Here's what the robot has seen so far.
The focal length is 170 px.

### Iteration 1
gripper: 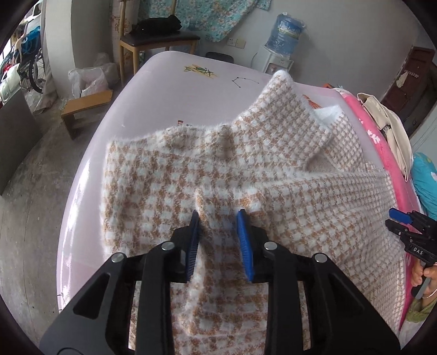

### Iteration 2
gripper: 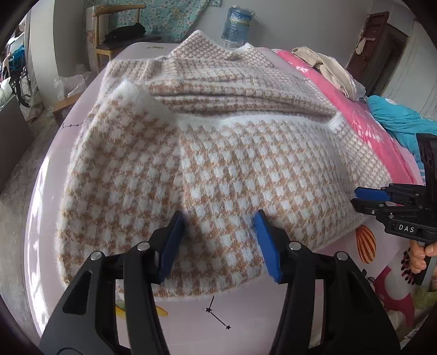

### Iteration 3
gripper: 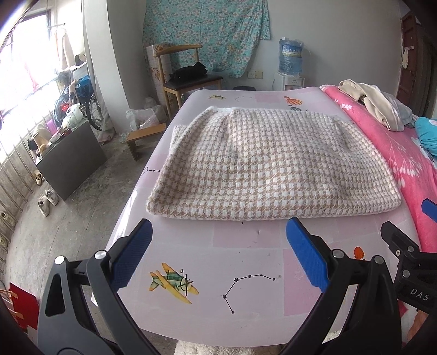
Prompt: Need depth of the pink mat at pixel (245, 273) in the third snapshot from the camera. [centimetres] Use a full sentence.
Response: The pink mat at pixel (245, 273) in the third snapshot appears at a camera distance of 19 cm.

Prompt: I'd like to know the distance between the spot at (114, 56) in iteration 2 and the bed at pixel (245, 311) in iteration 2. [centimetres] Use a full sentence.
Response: The segment joining the spot at (114, 56) in iteration 2 and the bed at pixel (245, 311) in iteration 2 has a length of 119 cm.

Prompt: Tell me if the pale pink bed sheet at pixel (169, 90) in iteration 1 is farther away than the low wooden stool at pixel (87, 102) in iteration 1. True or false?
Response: False

